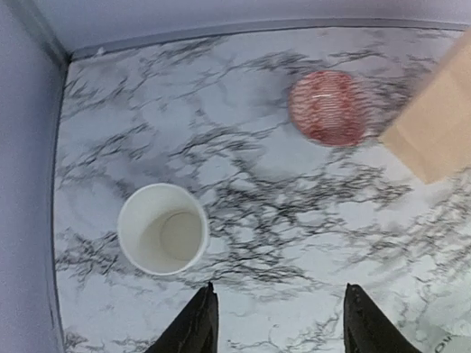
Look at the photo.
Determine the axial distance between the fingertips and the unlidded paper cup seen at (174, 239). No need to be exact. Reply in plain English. Estimated 21 centimeters.
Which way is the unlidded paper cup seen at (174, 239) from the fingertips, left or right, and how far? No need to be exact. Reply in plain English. Something like 13 centimeters to the left.
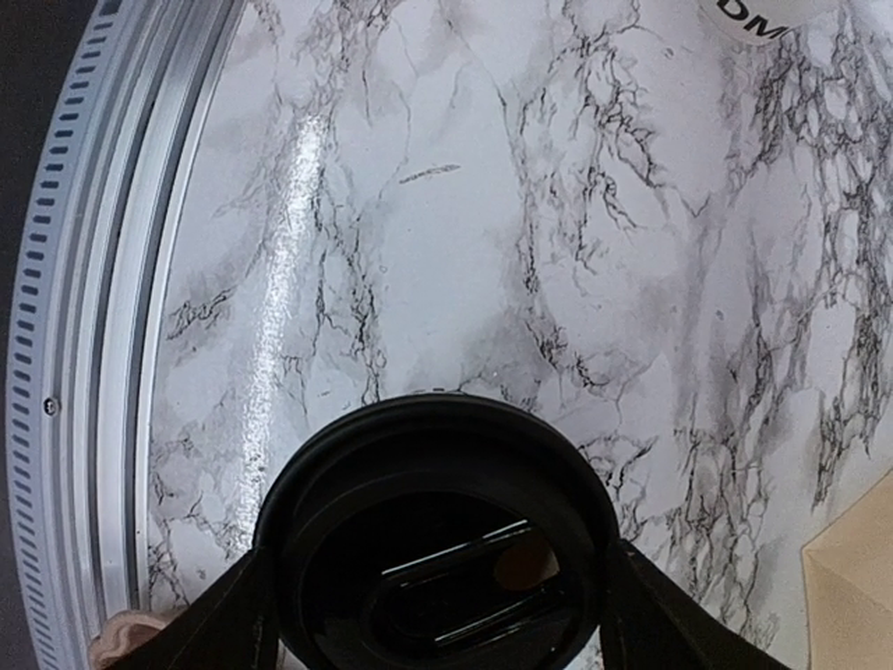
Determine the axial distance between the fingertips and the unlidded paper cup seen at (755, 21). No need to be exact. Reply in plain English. Estimated 18 centimeters.
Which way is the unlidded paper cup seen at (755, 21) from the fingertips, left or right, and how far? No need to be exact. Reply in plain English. Something like 17 centimeters to the right.
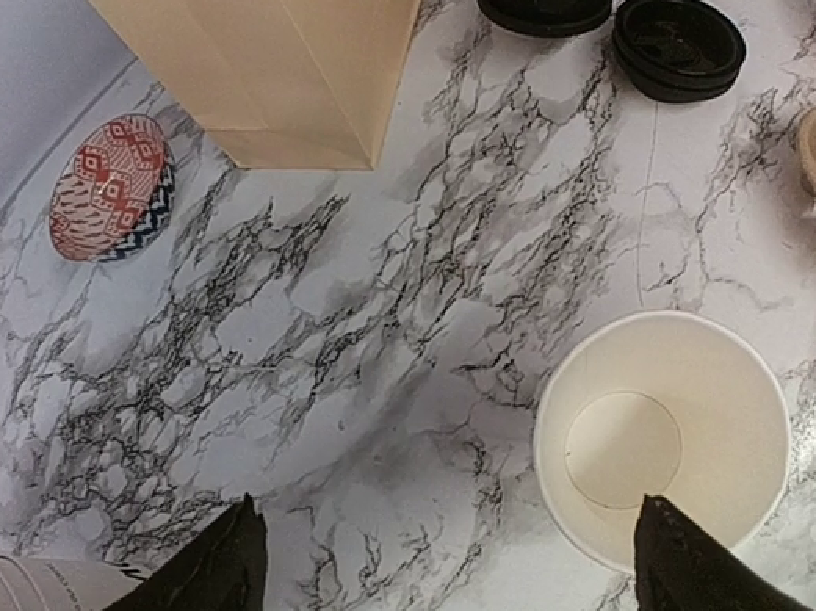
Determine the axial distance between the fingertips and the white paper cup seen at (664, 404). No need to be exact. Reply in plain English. Estimated 13 centimeters.
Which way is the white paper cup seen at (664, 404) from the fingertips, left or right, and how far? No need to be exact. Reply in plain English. Something like 11 centimeters to the right.
